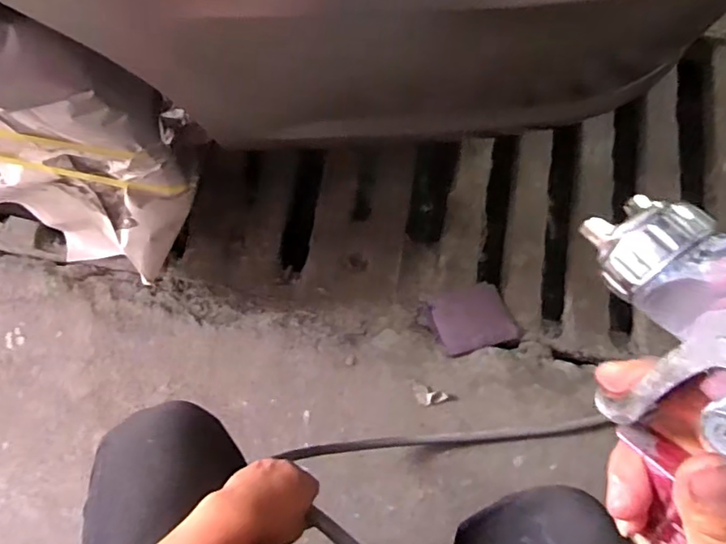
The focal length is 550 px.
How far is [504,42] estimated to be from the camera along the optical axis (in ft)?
2.855

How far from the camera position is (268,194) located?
43.17 inches

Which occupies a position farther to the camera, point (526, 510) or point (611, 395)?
point (526, 510)

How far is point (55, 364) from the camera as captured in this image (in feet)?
2.943

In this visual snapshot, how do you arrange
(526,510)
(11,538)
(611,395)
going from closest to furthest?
(611,395)
(526,510)
(11,538)

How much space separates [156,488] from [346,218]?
66.7cm

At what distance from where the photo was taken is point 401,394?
925mm

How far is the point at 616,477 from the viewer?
0.837 ft

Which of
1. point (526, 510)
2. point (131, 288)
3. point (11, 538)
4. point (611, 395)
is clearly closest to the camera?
point (611, 395)

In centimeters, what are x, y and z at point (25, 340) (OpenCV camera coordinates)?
(-58.1, 11.9, 90.2)

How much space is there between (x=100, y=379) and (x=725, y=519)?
89.8 centimetres

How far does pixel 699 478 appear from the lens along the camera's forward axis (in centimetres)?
20.3

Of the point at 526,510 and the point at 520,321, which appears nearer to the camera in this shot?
the point at 526,510

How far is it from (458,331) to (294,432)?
0.335 meters

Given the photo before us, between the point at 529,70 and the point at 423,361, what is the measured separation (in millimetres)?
500

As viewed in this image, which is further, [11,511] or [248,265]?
[248,265]

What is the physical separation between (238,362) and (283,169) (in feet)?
1.325

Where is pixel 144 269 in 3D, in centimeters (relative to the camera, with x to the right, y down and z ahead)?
(-35.6, -0.4, 86.9)

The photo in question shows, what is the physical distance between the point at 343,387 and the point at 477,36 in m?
0.601

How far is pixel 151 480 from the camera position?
0.507m

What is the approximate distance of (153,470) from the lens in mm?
513

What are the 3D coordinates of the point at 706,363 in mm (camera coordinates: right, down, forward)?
(116, 31, 200)

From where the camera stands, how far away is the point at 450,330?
99.7cm
